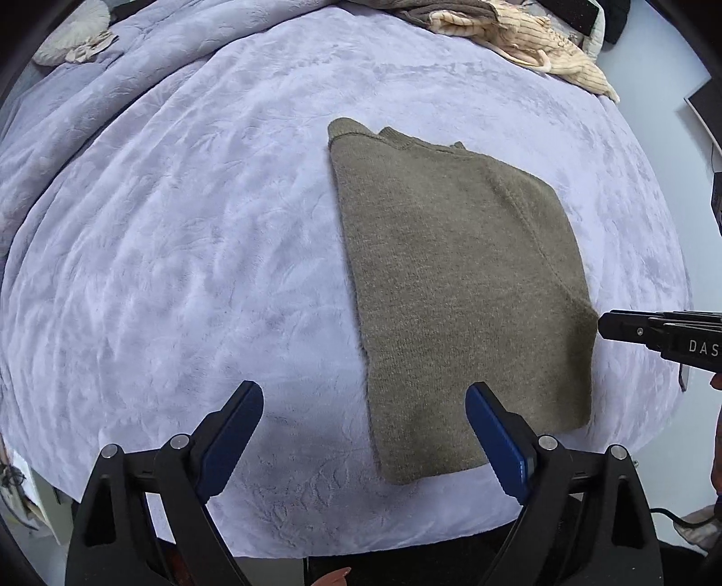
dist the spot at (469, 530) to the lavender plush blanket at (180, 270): 34.9 centimetres.
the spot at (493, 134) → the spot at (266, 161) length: 27.4 centimetres.
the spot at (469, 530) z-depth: 18.5 centimetres.
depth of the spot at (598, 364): 21.8 centimetres.
